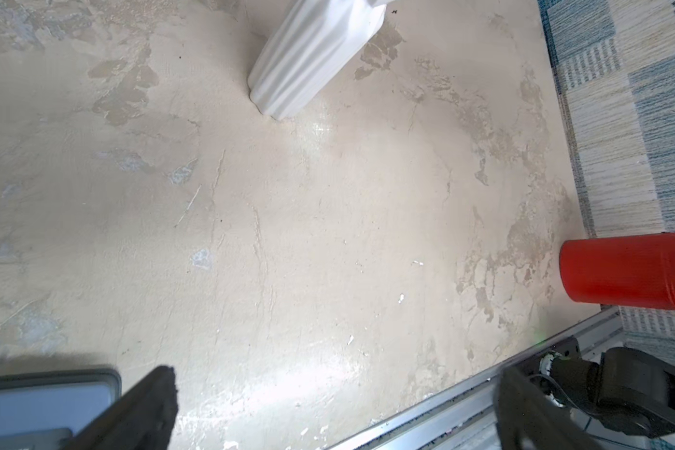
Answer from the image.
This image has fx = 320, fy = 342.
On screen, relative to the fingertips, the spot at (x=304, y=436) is lower.
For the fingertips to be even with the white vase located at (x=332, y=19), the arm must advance 17.3 cm.
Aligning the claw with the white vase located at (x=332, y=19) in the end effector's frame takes 0.4 cm to the left and 9.1 cm up.
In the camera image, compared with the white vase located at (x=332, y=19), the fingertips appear lower.
